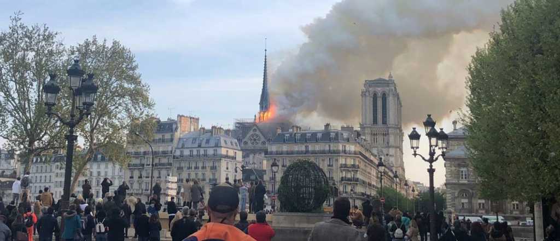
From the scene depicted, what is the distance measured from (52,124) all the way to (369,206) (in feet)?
81.0

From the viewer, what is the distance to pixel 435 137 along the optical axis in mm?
21484

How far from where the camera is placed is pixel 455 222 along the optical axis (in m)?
17.4

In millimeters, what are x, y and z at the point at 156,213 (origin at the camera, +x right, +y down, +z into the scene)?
(-3885, 2908, 18859)

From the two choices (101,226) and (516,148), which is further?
(516,148)

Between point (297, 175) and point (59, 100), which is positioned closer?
point (297, 175)

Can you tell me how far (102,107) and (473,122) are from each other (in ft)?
76.7

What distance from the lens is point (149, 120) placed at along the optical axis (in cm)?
4200

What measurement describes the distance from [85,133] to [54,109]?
3841mm

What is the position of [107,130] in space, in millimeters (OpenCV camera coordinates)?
(-11560, 641, 40281)

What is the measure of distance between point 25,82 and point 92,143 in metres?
5.84

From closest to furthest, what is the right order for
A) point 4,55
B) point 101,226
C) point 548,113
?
point 101,226 → point 548,113 → point 4,55

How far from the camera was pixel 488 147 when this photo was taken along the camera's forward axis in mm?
26969

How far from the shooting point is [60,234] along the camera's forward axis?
1695 cm

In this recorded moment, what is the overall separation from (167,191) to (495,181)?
16706mm

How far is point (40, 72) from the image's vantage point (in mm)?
37031

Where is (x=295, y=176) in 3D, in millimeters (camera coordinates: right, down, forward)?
(602, 2145, 23234)

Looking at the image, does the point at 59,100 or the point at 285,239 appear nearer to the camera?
the point at 285,239

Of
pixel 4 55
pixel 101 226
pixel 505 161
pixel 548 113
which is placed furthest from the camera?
pixel 4 55

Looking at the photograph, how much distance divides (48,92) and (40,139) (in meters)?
23.3

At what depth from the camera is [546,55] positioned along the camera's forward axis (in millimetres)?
21953

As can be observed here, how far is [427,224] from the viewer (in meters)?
28.6

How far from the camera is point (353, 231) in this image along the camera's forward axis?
6.77m
